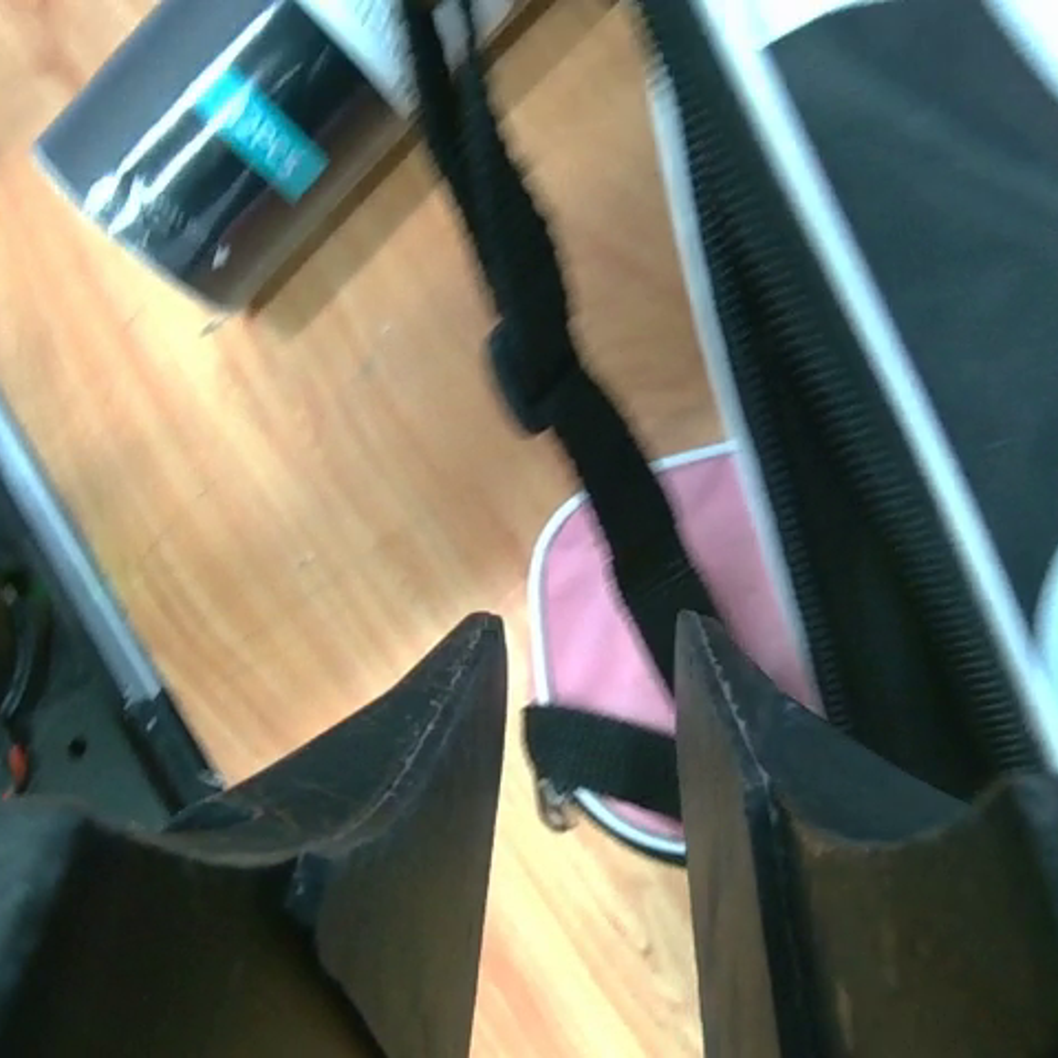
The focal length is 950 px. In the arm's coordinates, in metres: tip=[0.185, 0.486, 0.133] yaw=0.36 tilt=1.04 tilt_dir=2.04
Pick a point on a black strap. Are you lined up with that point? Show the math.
Black strap: at (598, 754)
Going straight down, the gripper lands at: (637, 648)
Gap right in the picture ≈ -0.010 m
Gap up in the picture ≈ -0.025 m
Picture right, in the arm's axes = (cos(yaw), sin(yaw)) = (cos(0.36), sin(0.36)) = (0.936, 0.352)
Picture up, in the arm's axes = (-sin(yaw), cos(yaw)) = (-0.352, 0.936)
Move = gap right * picture right + gap up * picture up = -0.010 * (0.936, 0.352) + (-0.025) * (-0.352, 0.936) = (-0.001, -0.027) m
Goal = tip + move = (0.185, 0.486) + (-0.001, -0.027) = (0.184, 0.459) m
Length of the move = sqrt((-0.001)^2 + (-0.027)^2) = 0.027 m
Lined up (within 0.02 m)? 0.027 >= 0.02, so no
